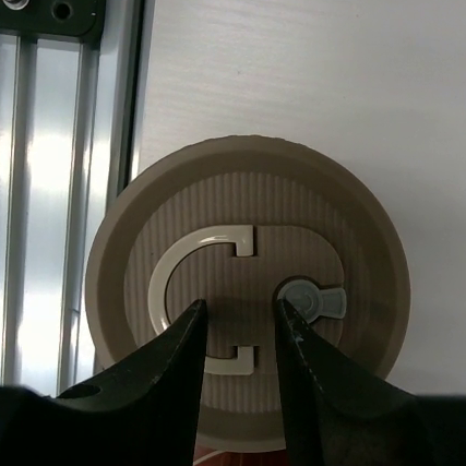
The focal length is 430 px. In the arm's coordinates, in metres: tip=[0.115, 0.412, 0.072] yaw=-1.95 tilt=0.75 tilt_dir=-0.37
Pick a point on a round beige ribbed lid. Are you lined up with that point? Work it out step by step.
Round beige ribbed lid: pixel (337, 214)
Spot straight below the gripper: (239, 301)
Gap right in the picture ≈ 0.036 m
Gap up in the picture ≈ 0.032 m
Picture right, in the arm's axes = (cos(yaw), sin(yaw)) = (cos(-1.95), sin(-1.95)) = (-0.370, -0.929)
Picture up, in the arm's axes = (-sin(yaw), cos(yaw)) = (0.929, -0.370)
Move = gap right × picture right + gap up × picture up = 0.036 × (-0.370, -0.929) + 0.032 × (0.929, -0.370) = (0.016, -0.045) m
Goal = tip + move = (0.115, 0.412) + (0.016, -0.045) = (0.131, 0.367) m
Distance to move = √(0.016² + (-0.045)²) = 0.048 m
Lined up (within 0.02 m)? 0.048 ≥ 0.02, so no
